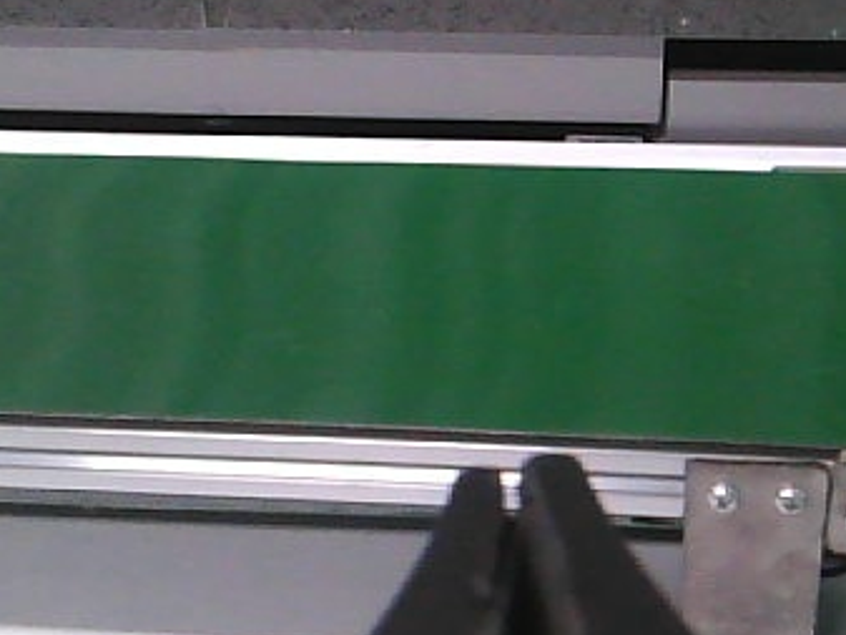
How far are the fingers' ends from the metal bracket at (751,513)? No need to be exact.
The straight-line distance between the gripper tips and the metal bracket at (751,513) is 19 centimeters.
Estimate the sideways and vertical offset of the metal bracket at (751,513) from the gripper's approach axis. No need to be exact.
To line the gripper up with the metal bracket at (751,513) in its own frame, it should move 5 centimeters right and 10 centimeters down.
